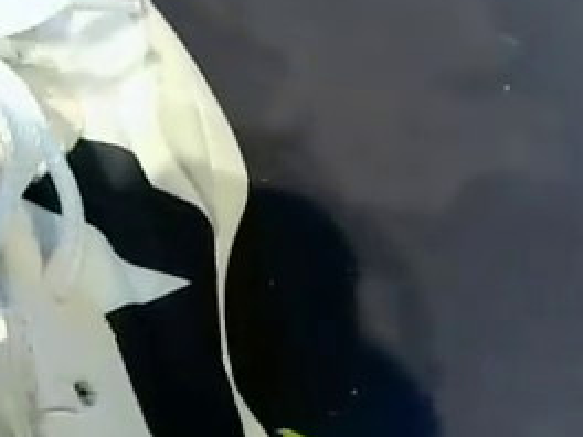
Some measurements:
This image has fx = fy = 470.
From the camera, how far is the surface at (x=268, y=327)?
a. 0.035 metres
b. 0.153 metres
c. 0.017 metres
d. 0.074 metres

b. 0.153 metres

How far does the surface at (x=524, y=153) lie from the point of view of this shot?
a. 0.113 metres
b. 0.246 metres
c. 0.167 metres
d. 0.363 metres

c. 0.167 metres

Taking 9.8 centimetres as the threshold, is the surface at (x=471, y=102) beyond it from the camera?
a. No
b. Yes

b. Yes

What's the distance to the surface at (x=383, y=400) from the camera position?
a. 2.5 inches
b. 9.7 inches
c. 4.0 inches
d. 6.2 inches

d. 6.2 inches

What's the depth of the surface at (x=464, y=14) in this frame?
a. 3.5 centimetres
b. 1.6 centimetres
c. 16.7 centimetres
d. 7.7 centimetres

c. 16.7 centimetres

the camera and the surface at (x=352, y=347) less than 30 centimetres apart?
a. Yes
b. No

a. Yes

